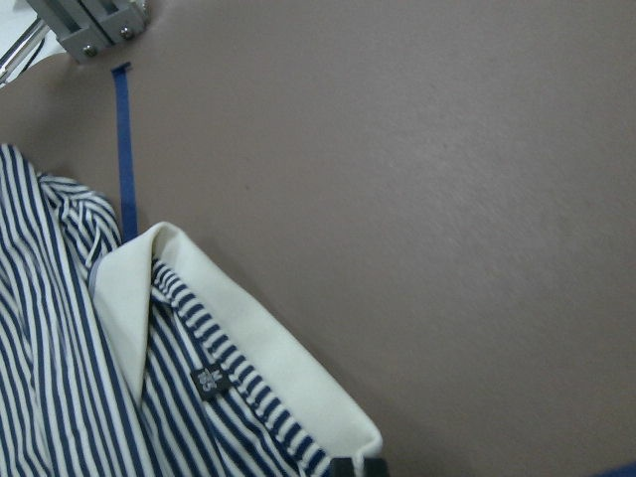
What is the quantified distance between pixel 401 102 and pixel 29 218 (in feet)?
0.74

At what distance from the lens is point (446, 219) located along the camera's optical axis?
21.6 cm

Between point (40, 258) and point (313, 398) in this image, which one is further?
point (40, 258)

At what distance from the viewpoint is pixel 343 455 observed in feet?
0.54

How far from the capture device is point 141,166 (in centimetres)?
29.3

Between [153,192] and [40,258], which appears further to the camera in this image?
[153,192]

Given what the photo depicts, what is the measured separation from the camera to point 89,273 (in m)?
0.24

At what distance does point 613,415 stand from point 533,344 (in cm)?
3.4

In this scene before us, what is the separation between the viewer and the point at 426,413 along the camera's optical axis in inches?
6.99

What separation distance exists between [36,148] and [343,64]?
231 mm

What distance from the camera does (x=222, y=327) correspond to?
0.20m

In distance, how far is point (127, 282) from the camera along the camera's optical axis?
0.23m

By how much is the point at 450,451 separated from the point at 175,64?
1.007 feet

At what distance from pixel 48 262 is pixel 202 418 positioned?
0.13 metres

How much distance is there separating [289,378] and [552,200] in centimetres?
13.9

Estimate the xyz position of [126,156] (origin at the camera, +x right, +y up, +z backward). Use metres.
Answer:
(-0.127, 0.053, -0.302)

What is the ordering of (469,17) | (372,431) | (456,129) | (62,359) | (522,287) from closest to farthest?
(372,431) → (522,287) → (62,359) → (456,129) → (469,17)

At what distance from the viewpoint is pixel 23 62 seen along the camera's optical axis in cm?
60.3

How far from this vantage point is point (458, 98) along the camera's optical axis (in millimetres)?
249

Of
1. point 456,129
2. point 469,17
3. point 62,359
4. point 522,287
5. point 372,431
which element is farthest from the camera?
point 469,17

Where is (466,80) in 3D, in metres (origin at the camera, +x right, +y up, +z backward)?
(0.081, 0.086, -0.253)

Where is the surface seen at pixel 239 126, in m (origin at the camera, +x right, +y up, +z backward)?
(-0.049, 0.069, -0.286)
